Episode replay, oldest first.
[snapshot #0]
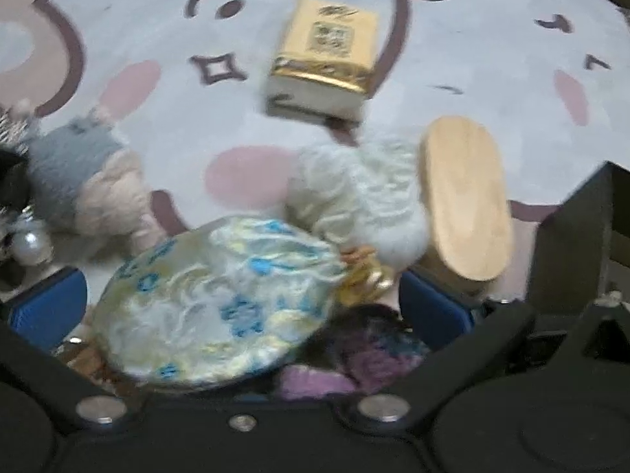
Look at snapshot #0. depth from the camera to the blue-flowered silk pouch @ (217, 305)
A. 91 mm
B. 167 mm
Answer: B
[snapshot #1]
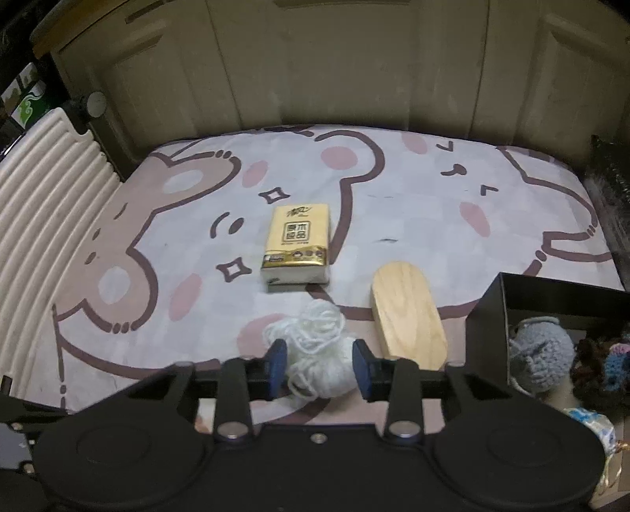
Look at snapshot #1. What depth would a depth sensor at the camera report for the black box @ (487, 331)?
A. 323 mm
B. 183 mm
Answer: B
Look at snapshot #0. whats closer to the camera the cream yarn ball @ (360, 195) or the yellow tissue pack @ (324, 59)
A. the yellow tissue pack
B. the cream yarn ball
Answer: B
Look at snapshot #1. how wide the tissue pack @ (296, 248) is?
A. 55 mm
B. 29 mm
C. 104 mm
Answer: A
